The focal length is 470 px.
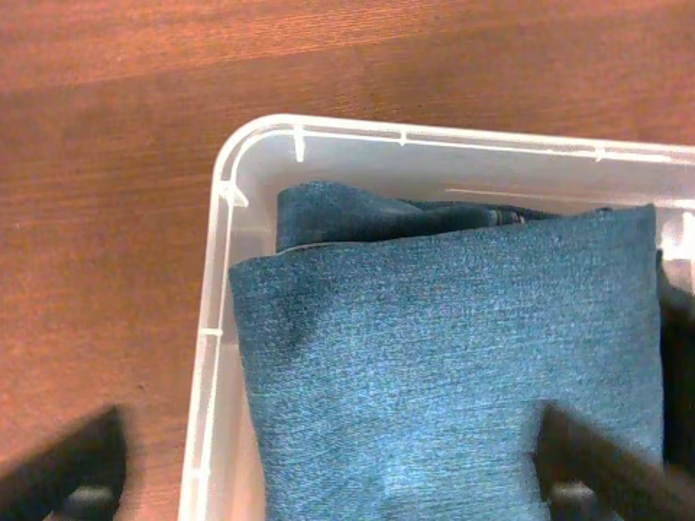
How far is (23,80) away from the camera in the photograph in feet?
1.089

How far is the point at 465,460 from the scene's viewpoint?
192 millimetres

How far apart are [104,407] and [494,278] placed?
254 mm

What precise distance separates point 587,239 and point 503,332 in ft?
0.177

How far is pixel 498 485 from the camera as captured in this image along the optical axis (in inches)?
7.58

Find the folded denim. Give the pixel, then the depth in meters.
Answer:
[451,363], 0.188 meters

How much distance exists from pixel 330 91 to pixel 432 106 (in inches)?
2.89

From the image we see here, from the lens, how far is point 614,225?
0.201m

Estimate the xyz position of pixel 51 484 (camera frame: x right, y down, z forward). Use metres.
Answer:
(-0.045, 0.034, 0.069)

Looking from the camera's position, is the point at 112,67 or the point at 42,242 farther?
the point at 112,67

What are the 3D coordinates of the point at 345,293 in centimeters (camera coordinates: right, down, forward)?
(-0.1, 1.2, 18.1)

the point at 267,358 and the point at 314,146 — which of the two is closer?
the point at 267,358

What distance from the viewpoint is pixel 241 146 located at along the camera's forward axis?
18.9 centimetres

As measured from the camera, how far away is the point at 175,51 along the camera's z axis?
33.9 centimetres

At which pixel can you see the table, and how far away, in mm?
[32, 217], 315 mm

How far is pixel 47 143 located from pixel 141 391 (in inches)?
7.34

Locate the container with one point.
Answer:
[220,291]

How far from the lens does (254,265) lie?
181 mm

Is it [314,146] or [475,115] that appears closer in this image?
[314,146]

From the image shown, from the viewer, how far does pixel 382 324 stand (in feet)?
0.597
